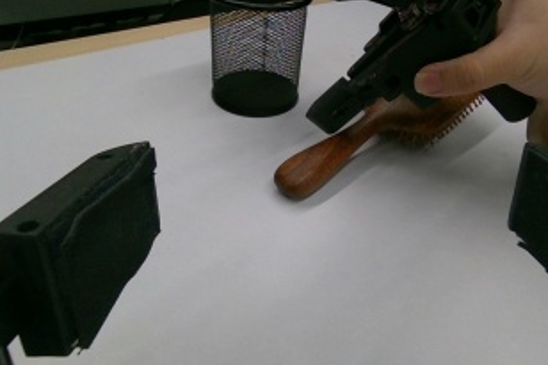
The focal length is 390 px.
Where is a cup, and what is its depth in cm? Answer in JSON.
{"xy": [248, 20], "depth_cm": 29.3}
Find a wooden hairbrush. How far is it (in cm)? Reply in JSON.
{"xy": [394, 118], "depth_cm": 31.1}
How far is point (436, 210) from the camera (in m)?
0.28
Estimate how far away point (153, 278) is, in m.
0.21
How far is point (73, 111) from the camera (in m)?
0.33
